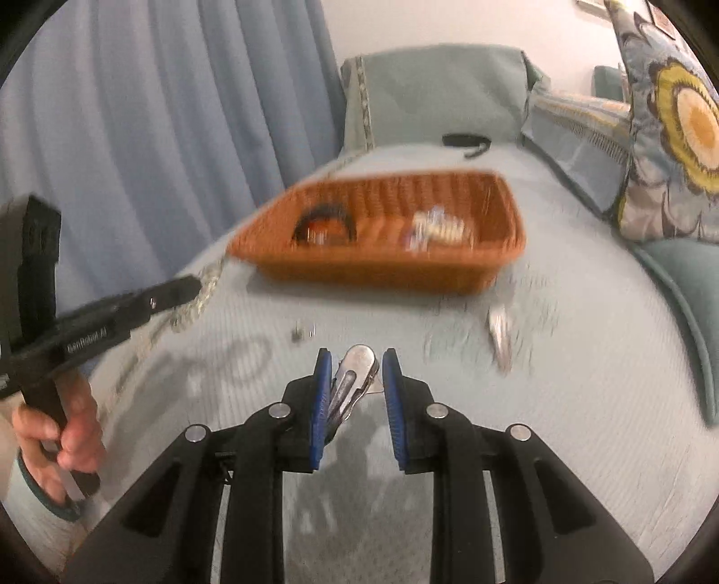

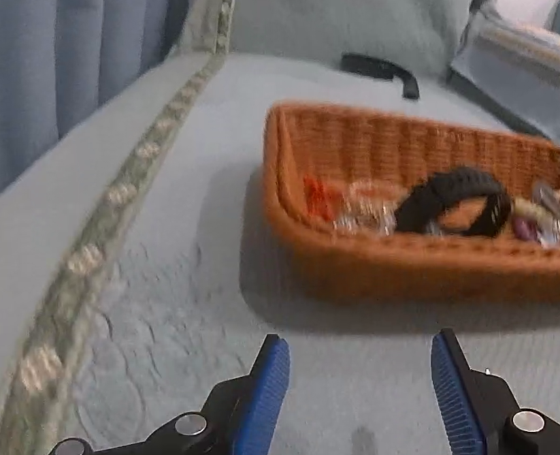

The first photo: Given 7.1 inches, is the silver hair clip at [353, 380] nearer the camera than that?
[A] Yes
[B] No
[A]
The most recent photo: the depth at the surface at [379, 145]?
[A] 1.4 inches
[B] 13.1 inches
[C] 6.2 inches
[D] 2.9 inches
[B]
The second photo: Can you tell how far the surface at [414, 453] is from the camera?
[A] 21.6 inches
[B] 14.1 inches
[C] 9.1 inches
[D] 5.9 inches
[D]
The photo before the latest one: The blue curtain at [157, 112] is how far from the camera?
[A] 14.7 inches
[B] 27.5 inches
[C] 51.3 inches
[A]
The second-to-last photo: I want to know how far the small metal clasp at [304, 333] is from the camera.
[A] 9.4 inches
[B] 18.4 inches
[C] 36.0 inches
[A]
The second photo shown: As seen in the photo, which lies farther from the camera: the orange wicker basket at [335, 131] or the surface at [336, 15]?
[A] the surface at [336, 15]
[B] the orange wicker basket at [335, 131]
[A]
